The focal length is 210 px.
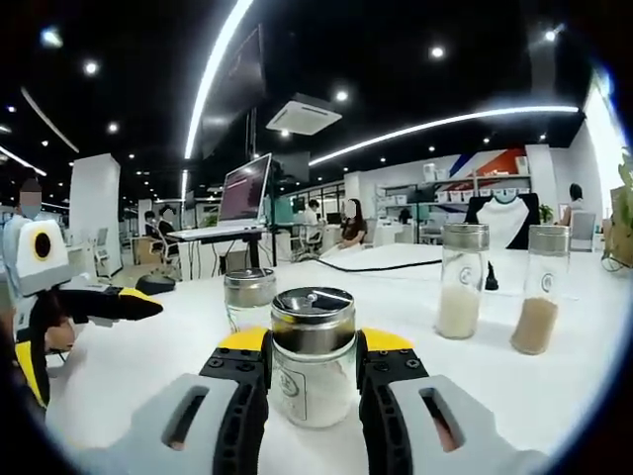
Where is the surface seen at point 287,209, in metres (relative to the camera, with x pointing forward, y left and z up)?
(1.890, 0.252, 0.257)

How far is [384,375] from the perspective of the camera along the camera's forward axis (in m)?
0.062

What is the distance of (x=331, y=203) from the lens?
5701 mm

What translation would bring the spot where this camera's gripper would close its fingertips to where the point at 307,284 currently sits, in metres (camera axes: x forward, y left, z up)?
(0.292, 0.027, -0.041)

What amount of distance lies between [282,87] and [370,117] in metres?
1.778

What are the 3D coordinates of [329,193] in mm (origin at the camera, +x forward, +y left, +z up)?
(5721, -416, 1224)

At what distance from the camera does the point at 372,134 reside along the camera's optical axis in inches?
157.97

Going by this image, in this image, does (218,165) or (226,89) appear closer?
(226,89)

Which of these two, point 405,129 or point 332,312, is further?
point 405,129

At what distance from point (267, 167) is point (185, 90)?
283.8 centimetres

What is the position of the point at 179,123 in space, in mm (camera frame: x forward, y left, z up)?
(2741, 2424, 2047)

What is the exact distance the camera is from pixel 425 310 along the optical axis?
0.251 metres

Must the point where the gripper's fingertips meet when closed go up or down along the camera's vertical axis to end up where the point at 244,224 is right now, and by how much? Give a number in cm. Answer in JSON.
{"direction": "up", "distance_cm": 9.9}

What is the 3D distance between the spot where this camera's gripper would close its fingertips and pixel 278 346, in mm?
45

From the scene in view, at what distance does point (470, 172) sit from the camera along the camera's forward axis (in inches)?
146.18

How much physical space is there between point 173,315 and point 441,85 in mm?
3666

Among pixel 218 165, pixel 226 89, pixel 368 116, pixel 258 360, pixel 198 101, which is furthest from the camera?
pixel 218 165

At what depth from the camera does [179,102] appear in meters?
2.183

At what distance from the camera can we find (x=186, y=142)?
319.6 cm

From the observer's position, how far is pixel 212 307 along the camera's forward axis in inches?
11.55

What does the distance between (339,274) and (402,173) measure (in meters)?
5.244

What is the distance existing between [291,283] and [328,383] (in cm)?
35.0

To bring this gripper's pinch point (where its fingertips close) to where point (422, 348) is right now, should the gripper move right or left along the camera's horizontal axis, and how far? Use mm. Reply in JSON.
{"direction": "right", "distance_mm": 96}

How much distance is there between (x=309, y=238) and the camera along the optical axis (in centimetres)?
427.4

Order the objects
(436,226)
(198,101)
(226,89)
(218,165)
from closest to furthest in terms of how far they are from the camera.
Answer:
(226,89) → (198,101) → (436,226) → (218,165)

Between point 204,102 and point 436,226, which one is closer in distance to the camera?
point 204,102

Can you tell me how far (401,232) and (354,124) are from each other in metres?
2.278
